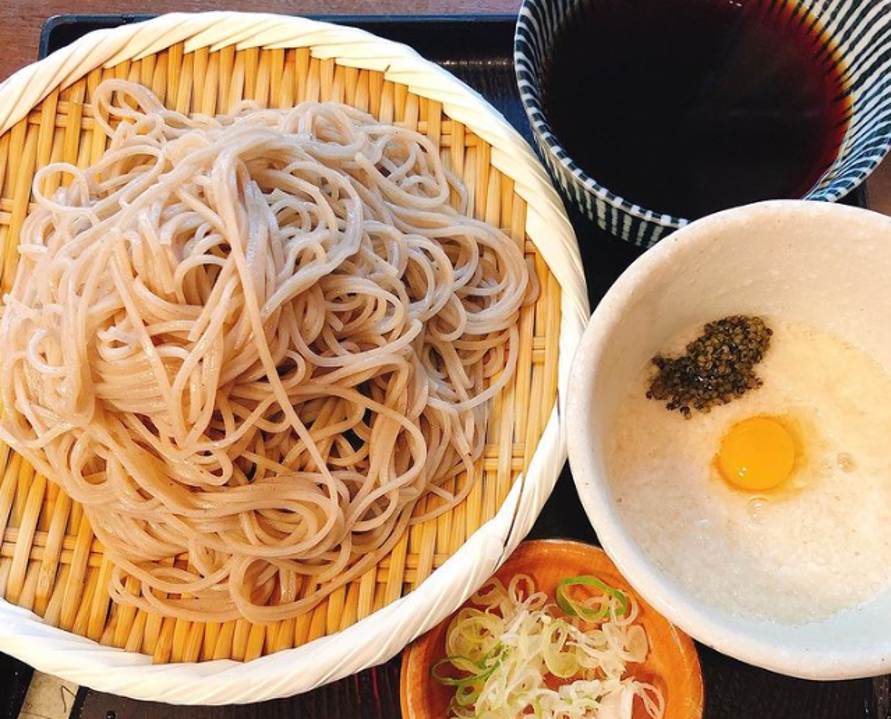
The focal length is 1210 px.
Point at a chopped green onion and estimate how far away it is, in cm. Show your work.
Location: (584, 609)
Edge pixels: (555, 592), (626, 605)
Size in the image = √((626 − 555)² + (605 − 592)²) = 72 px
Real size ≈ 2.5 cm
Depth = focal length × real size ÷ size in the image = 1210 × 2.5 ÷ 72 = 42.0 cm
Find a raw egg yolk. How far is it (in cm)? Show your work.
Location: (756, 454)
Edge pixels: (718, 470), (792, 439)
Size in the image = √((792 − 718)² + (470 − 439)²) = 80 px
Real size ≈ 2.5 cm
Depth = focal length × real size ÷ size in the image = 1210 × 2.5 ÷ 80 = 37.8 cm
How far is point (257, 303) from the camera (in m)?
0.367
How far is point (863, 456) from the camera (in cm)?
37.4
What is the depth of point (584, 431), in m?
0.341
